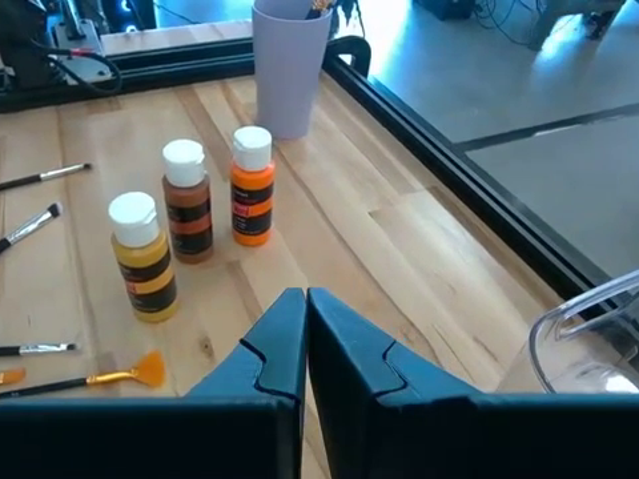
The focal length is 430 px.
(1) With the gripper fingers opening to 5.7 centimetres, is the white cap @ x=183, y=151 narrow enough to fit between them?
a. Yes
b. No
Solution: a.
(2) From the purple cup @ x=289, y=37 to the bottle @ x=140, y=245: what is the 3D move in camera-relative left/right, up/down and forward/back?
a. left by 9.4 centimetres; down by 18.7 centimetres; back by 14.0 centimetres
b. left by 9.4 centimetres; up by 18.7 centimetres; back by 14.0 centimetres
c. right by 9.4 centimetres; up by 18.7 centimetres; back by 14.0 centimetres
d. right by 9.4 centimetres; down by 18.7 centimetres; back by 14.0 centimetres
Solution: a.
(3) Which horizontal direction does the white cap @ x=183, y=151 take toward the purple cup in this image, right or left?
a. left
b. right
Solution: b.
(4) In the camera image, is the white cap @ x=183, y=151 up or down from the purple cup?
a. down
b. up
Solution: a.
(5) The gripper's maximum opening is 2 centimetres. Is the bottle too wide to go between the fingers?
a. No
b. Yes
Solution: b.
